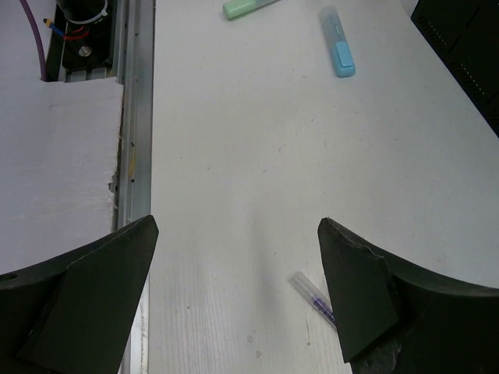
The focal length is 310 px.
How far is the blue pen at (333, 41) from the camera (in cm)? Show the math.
True size: about 2.5 cm
Edges: (326, 44), (345, 39)
Apparent size = sqrt((345 - 326)^2 + (44 - 39)^2) = 20 px
Distance = focal length * true size / apparent size = 310 * 2.5 / 20 = 38.8 cm
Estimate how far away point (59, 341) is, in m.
0.07
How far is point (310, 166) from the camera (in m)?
0.35
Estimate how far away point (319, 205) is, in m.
0.34
